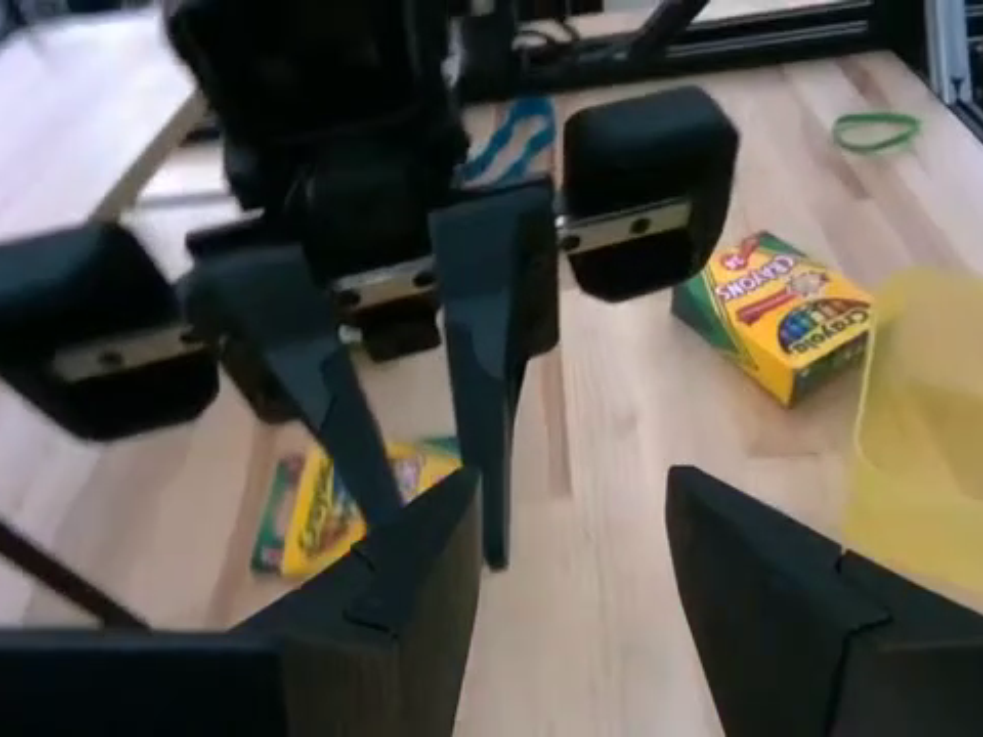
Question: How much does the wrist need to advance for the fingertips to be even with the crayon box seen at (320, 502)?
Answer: 19 centimeters

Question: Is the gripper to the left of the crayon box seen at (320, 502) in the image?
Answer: no

